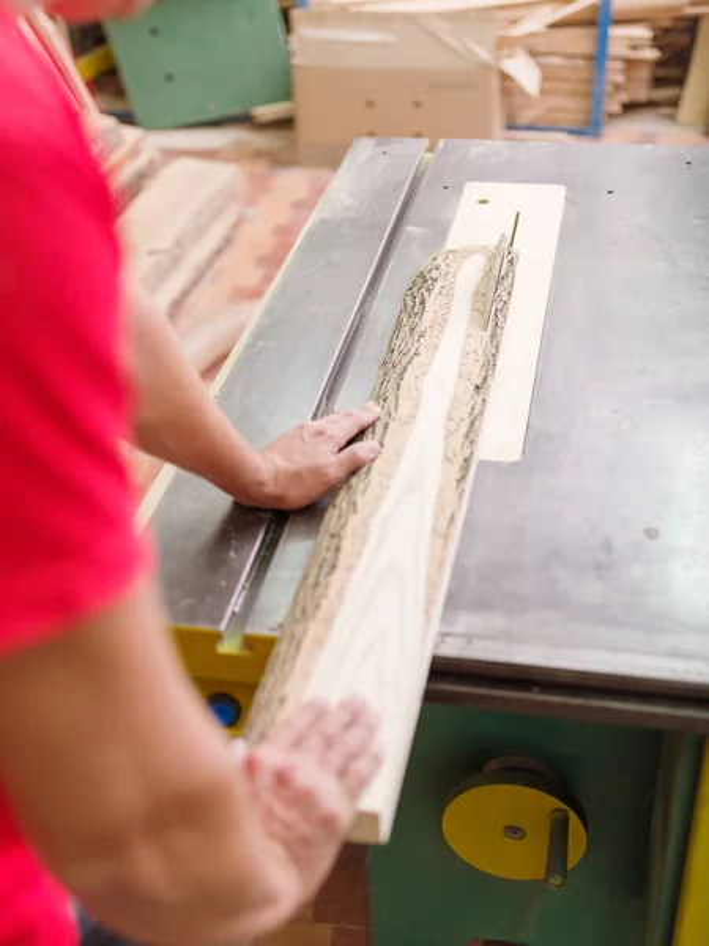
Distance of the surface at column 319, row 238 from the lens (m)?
2.2 m
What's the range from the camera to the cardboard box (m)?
4.1 m
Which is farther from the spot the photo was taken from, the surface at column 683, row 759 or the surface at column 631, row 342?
the surface at column 631, row 342
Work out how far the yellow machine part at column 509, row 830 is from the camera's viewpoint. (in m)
1.7 m
